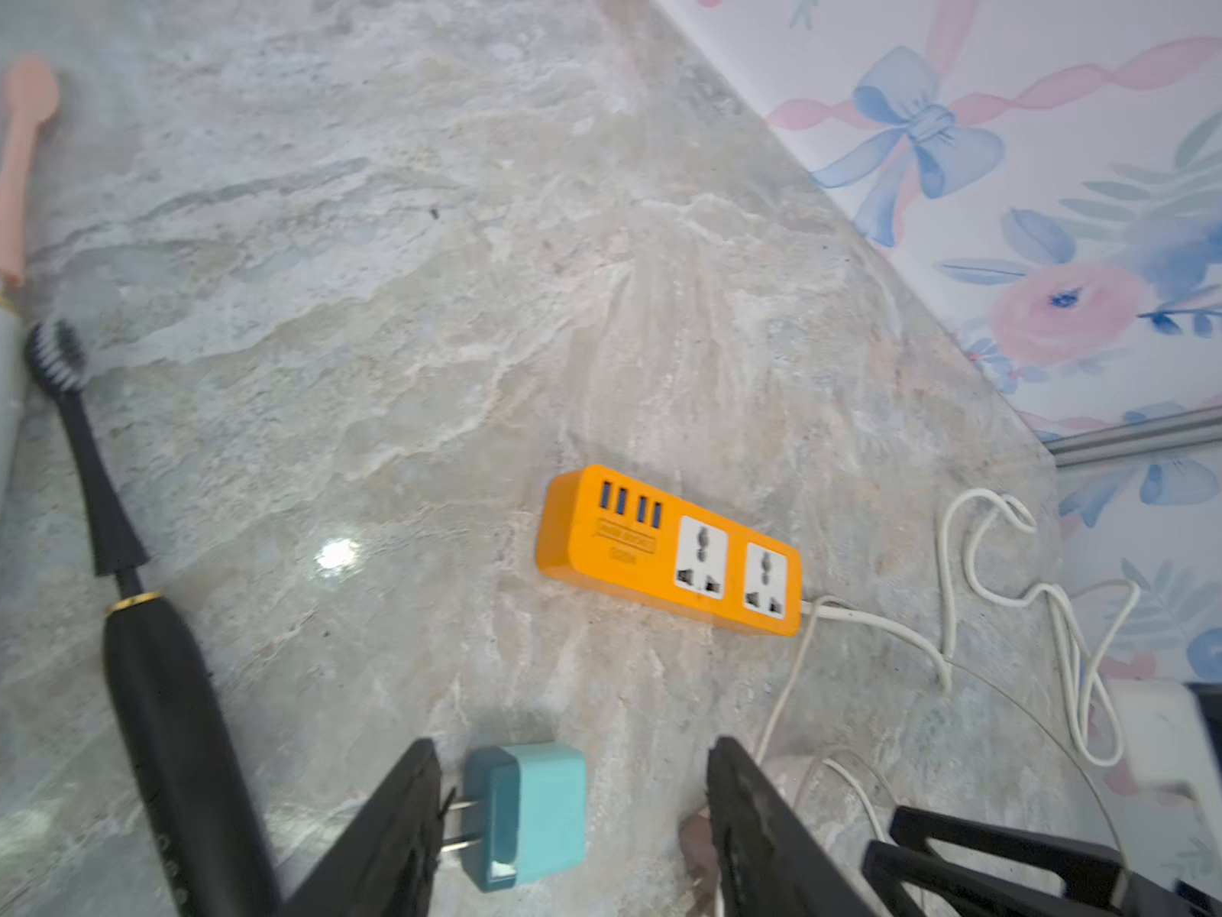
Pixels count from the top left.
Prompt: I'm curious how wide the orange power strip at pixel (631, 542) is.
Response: 5.2 cm

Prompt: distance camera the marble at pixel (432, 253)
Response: 24.8 cm

